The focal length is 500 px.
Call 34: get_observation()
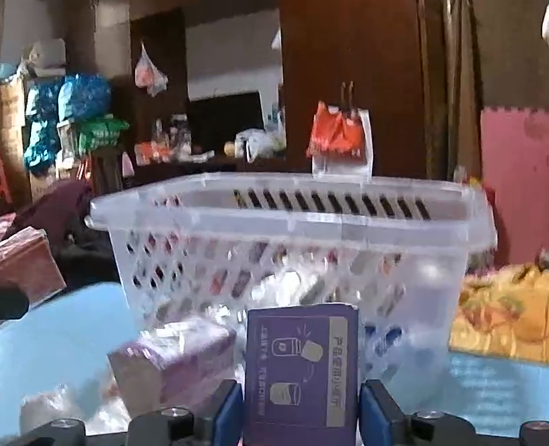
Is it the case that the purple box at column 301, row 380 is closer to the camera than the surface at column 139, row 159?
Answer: yes
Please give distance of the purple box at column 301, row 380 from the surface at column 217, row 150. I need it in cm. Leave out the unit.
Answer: 316
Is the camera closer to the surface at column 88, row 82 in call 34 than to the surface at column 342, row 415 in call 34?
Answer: no
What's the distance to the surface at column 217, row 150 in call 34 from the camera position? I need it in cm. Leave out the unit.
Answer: 322
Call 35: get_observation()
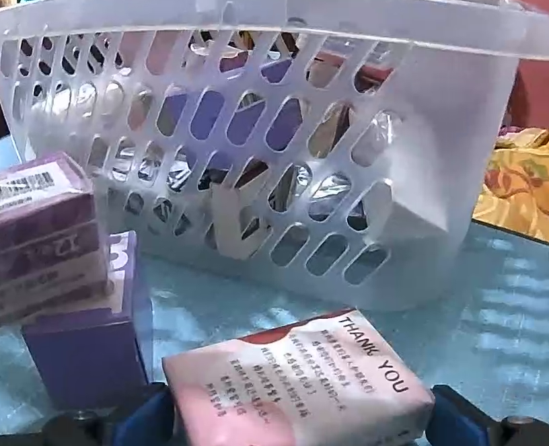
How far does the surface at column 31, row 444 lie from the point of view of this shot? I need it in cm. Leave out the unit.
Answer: 8
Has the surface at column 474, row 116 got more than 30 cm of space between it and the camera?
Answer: no
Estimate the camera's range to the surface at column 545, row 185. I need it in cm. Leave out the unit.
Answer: 75
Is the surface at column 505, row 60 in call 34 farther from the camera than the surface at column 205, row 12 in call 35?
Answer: yes
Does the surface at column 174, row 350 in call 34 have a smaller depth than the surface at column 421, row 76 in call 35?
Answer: no
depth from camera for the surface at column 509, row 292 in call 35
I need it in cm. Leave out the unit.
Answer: 22
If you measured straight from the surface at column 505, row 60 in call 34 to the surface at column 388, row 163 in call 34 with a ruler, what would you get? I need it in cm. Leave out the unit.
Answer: 95
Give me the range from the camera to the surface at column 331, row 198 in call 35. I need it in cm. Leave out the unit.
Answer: 19
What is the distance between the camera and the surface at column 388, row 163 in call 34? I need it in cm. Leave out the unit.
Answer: 248
